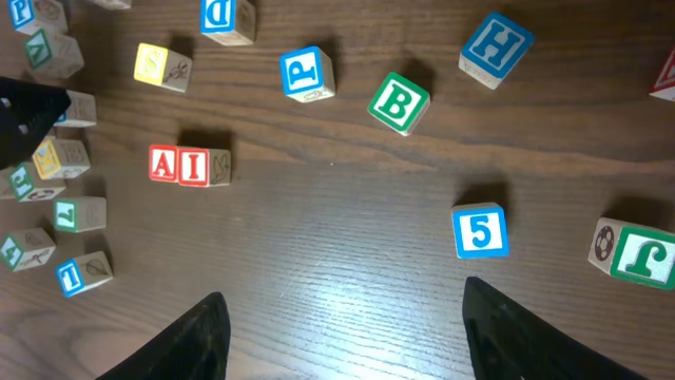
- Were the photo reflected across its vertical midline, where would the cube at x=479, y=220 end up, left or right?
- Left
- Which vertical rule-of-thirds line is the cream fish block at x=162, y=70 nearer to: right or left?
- Left
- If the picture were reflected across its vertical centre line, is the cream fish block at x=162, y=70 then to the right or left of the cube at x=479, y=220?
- Right
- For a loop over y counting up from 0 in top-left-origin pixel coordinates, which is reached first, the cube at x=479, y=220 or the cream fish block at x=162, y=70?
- The cream fish block
